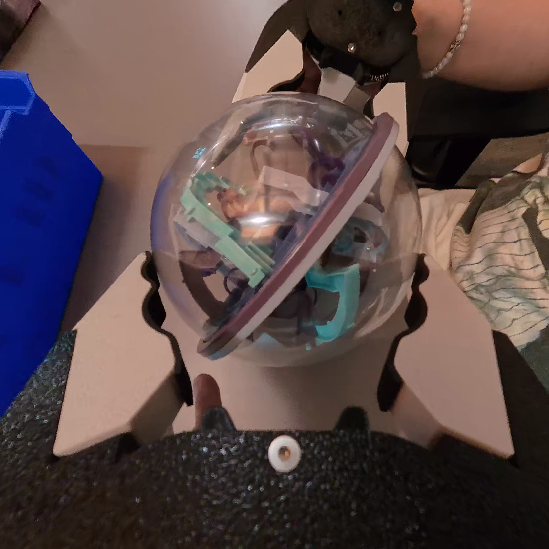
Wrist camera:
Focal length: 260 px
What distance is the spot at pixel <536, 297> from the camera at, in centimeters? 20 cm
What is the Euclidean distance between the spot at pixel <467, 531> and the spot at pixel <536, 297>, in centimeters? 24 cm
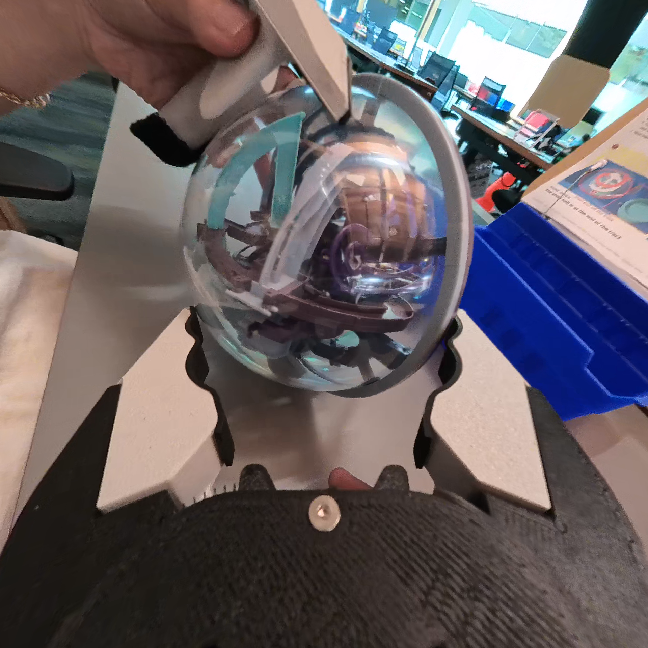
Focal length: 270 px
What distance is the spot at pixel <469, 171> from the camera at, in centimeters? 238 cm
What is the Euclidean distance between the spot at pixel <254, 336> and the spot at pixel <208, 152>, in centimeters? 8 cm
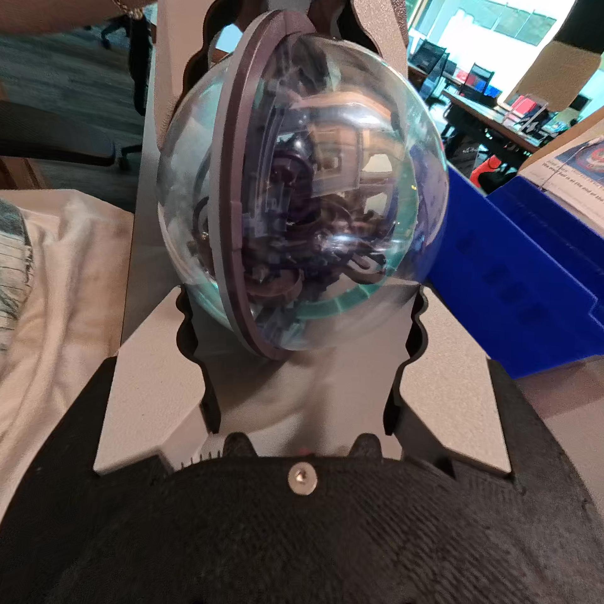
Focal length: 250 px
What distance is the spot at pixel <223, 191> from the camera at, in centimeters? 8 cm
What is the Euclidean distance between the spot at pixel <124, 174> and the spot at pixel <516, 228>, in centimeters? 170 cm
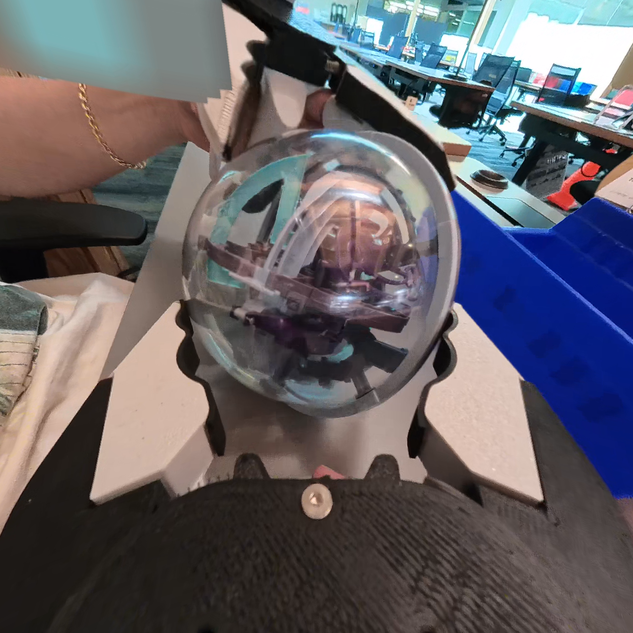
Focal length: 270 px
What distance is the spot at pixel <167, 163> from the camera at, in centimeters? 215 cm
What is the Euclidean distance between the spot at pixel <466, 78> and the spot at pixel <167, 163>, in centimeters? 312 cm
